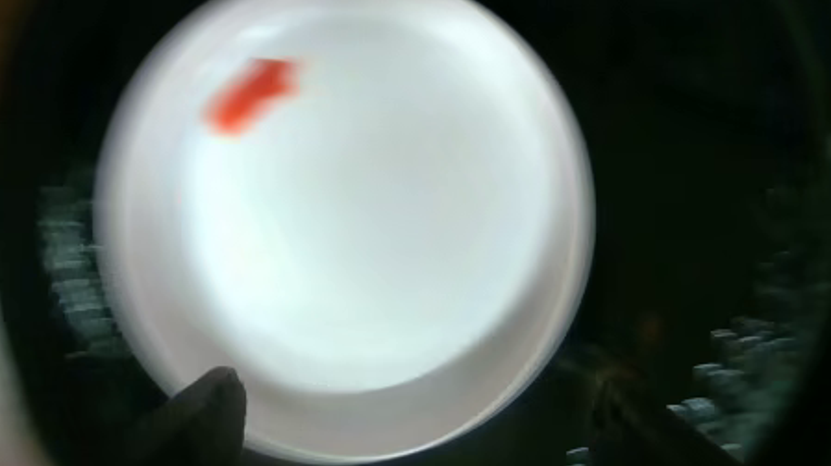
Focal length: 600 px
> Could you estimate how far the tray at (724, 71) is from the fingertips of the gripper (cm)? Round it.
19 cm.
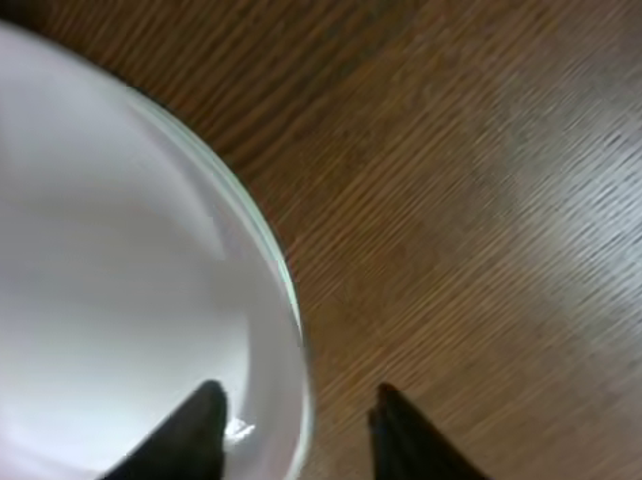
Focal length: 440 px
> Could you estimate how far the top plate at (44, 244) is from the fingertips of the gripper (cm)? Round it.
12 cm.
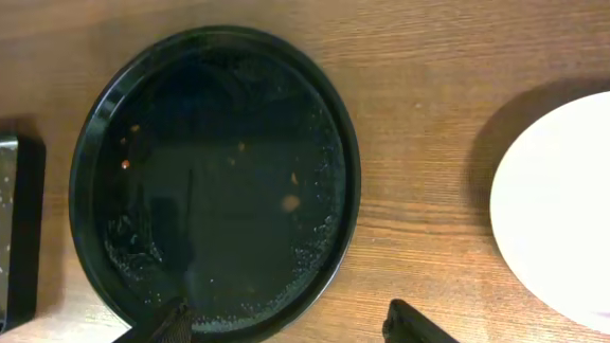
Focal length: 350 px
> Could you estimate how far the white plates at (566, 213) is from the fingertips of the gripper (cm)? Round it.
31 cm.
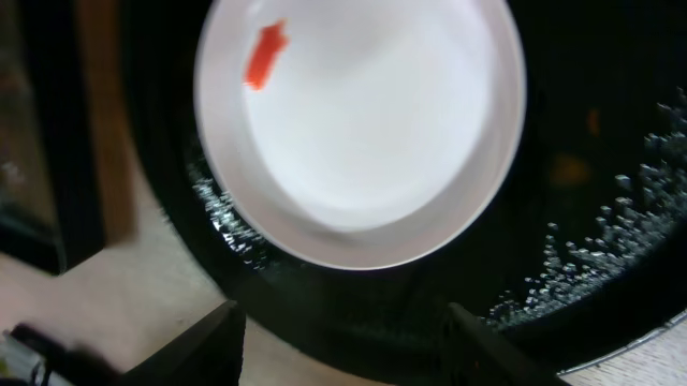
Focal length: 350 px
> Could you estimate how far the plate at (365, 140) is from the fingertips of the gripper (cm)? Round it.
13 cm.
